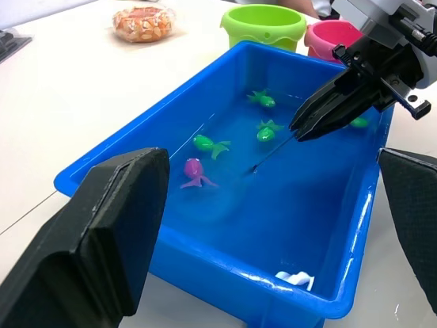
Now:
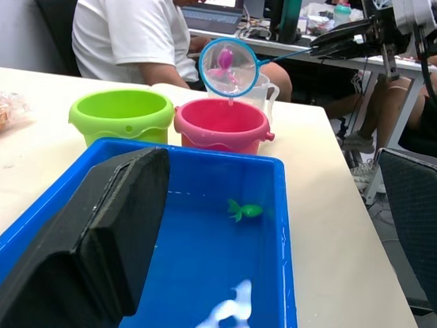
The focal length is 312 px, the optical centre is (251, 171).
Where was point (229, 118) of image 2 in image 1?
hidden
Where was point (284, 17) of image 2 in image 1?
out of view
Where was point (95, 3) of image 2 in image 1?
out of view
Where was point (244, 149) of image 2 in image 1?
hidden
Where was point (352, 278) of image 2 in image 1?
out of view
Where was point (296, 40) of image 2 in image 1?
out of view
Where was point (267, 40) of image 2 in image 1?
out of view
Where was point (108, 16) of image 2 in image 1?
out of view
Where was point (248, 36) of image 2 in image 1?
out of view
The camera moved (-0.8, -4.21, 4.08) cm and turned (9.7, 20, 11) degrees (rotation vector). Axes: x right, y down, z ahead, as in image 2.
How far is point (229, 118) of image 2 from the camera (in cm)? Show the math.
Same point in image 1: hidden, so can't triangulate
Estimated depth ~ 43.1 cm
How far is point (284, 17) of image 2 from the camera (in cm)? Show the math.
Same point in image 1: out of view, so can't triangulate
Estimated depth ~ 121.5 cm
